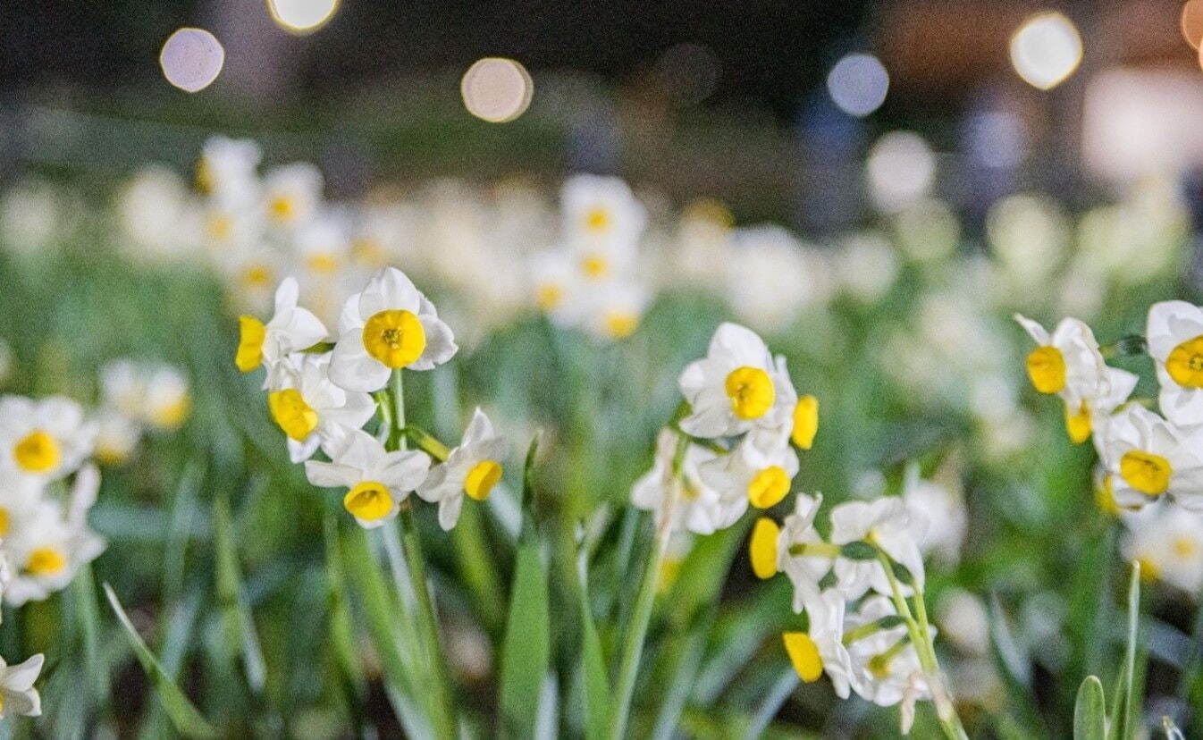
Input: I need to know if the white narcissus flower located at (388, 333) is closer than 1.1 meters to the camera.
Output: Yep.
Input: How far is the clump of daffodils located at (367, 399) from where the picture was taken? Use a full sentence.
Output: The clump of daffodils located at (367, 399) is at a depth of 0.449 meters.
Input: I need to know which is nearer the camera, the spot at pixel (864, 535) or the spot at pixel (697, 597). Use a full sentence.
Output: Out of the spot at pixel (864, 535) and the spot at pixel (697, 597), closest to the camera is the spot at pixel (864, 535).
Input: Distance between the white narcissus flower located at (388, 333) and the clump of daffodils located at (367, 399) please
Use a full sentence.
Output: The real-world distance between the white narcissus flower located at (388, 333) and the clump of daffodils located at (367, 399) is approximately 0.023 meters.
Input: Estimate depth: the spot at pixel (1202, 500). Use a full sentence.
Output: The distance from the camera to the spot at pixel (1202, 500) is 0.453 meters.
